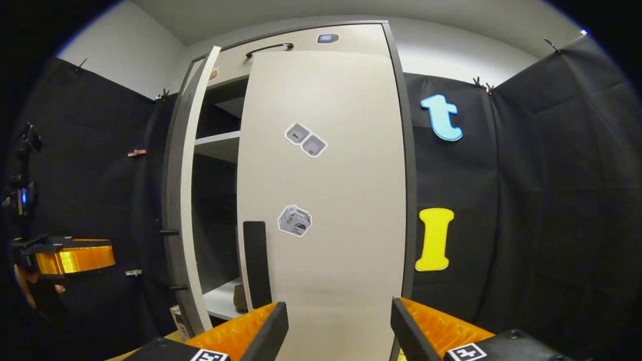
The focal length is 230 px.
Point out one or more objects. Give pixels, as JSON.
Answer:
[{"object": "shoe cabinet", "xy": [331, 226]}]

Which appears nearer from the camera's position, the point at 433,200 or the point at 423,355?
the point at 423,355

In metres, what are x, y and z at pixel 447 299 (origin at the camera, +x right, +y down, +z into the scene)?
(0.594, 0.619, 0.783)

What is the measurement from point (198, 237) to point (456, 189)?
3.282ft

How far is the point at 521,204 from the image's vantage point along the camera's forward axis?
68.4 centimetres

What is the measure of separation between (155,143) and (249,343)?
126.2 cm

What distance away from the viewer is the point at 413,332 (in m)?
0.081

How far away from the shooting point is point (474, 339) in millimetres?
58

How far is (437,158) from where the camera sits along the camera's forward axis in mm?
904

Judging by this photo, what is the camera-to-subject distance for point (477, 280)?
0.757 meters

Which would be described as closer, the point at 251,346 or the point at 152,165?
the point at 251,346

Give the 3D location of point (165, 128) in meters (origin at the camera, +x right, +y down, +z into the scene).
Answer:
(-0.857, -0.352, 0.989)

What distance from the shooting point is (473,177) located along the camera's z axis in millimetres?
846

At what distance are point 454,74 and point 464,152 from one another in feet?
1.901

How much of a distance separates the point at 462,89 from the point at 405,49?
468mm

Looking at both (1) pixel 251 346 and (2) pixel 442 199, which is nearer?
(1) pixel 251 346

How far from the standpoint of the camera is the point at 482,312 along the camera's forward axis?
696 mm

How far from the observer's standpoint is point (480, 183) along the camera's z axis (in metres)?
0.833
